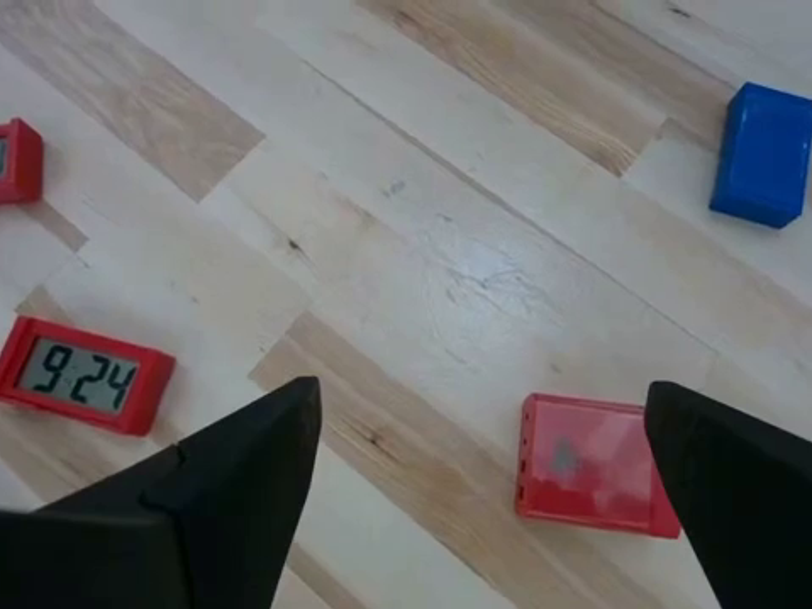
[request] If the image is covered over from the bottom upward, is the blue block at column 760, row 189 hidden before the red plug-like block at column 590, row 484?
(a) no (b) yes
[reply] a
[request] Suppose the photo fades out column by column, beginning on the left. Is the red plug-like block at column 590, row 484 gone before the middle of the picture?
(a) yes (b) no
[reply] b
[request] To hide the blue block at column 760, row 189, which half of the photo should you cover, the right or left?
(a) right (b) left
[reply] a
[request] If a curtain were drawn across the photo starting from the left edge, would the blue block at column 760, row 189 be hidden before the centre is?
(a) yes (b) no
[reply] b
